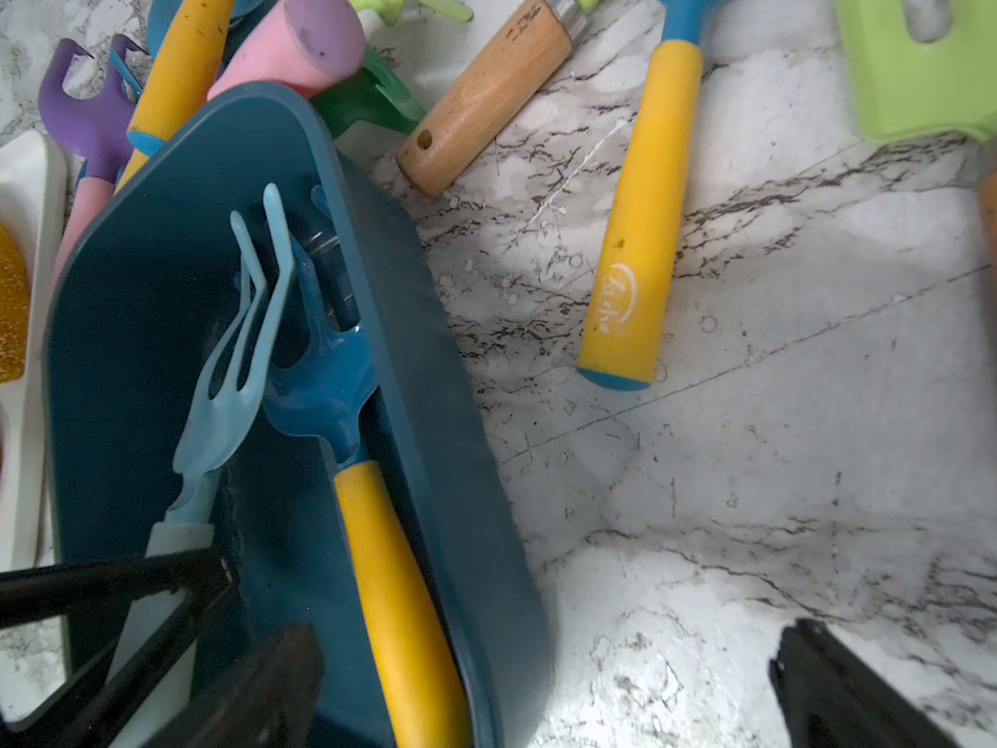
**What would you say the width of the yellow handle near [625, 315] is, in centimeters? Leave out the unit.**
2.2

